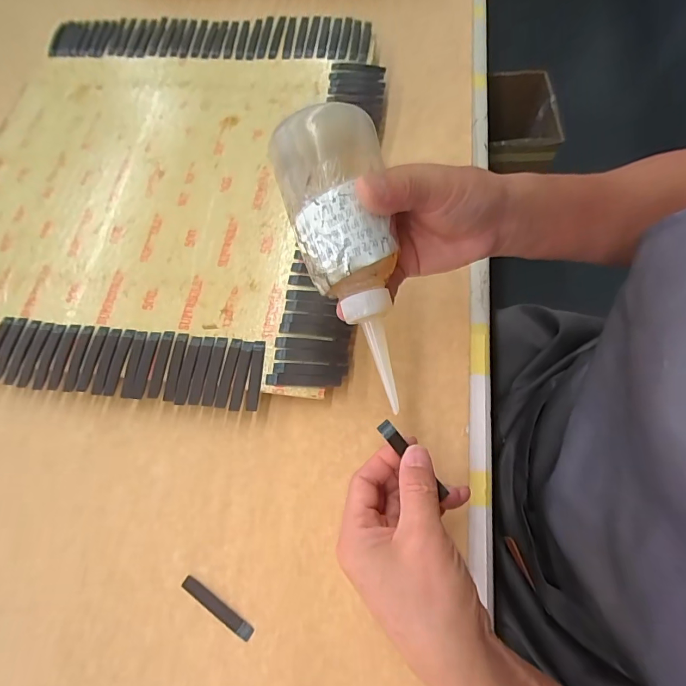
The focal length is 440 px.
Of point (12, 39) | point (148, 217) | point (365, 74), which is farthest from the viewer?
point (12, 39)

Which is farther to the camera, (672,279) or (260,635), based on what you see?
(260,635)

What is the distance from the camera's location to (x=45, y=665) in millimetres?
295

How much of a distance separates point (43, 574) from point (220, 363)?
0.20m

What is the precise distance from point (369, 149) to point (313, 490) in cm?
23.8

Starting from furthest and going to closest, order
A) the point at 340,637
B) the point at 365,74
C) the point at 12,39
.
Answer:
the point at 12,39 > the point at 365,74 > the point at 340,637

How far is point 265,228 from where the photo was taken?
0.41 metres

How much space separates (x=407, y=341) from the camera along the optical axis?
14.42 inches

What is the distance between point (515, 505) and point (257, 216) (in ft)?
1.22

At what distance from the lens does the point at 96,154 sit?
1.485ft

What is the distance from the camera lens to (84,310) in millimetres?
379

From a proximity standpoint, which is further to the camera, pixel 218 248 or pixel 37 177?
pixel 37 177

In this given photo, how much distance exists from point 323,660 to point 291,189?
11.90 inches

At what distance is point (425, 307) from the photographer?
1.240 ft

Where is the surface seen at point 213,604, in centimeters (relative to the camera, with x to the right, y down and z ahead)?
(-9.2, 18.4, 30.2)

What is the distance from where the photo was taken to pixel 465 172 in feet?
0.90

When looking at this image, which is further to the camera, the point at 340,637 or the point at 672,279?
the point at 340,637

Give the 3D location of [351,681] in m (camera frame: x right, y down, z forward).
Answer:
(0.006, 0.222, 0.280)

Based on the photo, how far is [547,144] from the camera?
110.1cm

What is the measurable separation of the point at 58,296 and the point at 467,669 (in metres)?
0.41

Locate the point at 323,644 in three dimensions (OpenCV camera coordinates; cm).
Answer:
(-1.3, 20.5, 29.1)

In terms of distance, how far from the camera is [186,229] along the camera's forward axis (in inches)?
16.14

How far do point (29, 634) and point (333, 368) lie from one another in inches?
11.41
